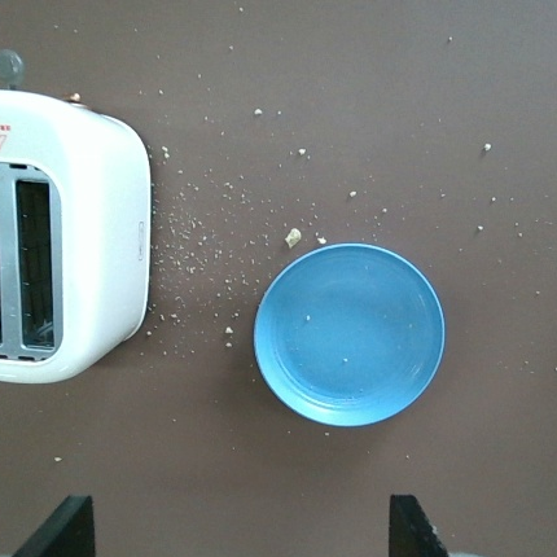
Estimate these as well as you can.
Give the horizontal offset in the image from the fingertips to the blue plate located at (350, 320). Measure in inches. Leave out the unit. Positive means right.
+3.5
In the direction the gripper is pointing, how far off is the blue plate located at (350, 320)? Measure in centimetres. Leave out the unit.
37.7
